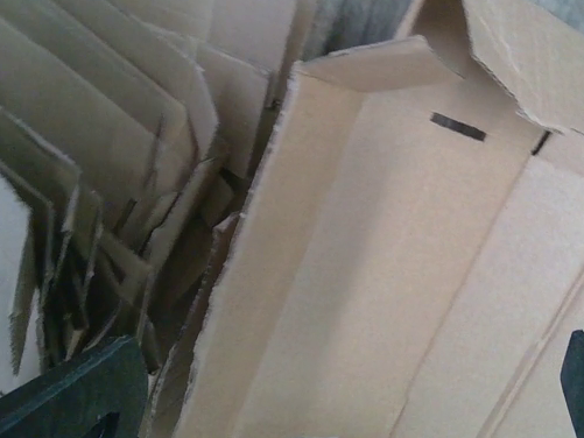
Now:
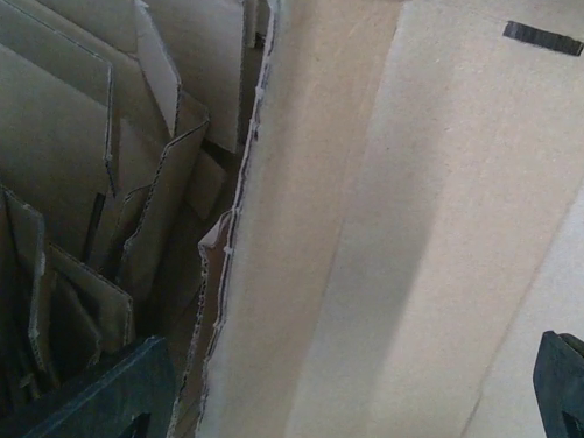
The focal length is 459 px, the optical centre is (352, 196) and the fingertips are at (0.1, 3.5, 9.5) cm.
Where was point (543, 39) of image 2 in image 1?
[458, 127]
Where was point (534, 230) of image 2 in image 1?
[452, 261]
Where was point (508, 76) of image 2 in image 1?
[434, 147]
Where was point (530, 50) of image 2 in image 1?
[449, 133]
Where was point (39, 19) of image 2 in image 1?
[121, 68]
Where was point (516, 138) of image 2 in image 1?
[439, 190]
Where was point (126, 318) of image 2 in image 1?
[147, 286]
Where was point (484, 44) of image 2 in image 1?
[417, 125]
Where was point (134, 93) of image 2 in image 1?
[178, 128]
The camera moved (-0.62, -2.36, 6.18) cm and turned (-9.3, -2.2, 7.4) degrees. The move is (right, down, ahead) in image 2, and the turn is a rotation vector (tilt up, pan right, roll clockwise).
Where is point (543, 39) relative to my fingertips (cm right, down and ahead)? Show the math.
In image 1: (458, 127)
Lens distortion: small
Corrected for the turn = (458, 127) rotated by (9.3, 2.2, -7.4) degrees = (466, 32)
Parallax in x = 466 − 543 = -77 px
Pixels from centre = 466 − 352 = 114 px
Depth = (focal length × move right − pixels from centre × move ahead) / parallax = (459 × (-0.62) − 114 × 6.18) / (-77) = (-284.58 − 704.52) / (-77) = -989.1 / (-77) = 12.8 cm
Right of the camera ≈ 5.5 cm
Down from the camera ≈ -4.5 cm
Offset = (right, down, depth) − fingertips = (5.5, -4.5, 12.8) − (0.1, 3.5, 9.5) = (5.4, -8.0, 3.3) cm
If I closed now, would that point be between the fingertips? no
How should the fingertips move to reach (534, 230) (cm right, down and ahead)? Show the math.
In image 1: (452, 261)
Lens distortion: small
Corrected for the turn = (452, 261) rotated by (9.3, 2.2, -7.4) degrees = (473, 172)
Parallax in x = 473 − 534 = -61 px
Pixels from centre = 473 − 352 = 121 px
Depth = (focal length × move right − pixels from centre × move ahead) / parallax = (459 × (-0.62) − 121 × 6.18) / (-61) = (-284.58 − 747.78) / (-61) = -1032.36 / (-61) = 16.9 cm
Right of the camera = (x − centre x) × depth / focal length = (534 − 352) × 16.9 / 459 = 6.7 cm
Down from the camera = (y − centre y) × depth / focal length = (230 − 196) × 16.9 / 459 = 1.3 cm
Offset = (right, down, depth) − fingertips = (6.7, 1.3, 16.9) − (0.1, 3.5, 9.5) = (6.6, -2.2, 7.4) cm
If I closed now, would that point be between the fingertips? no
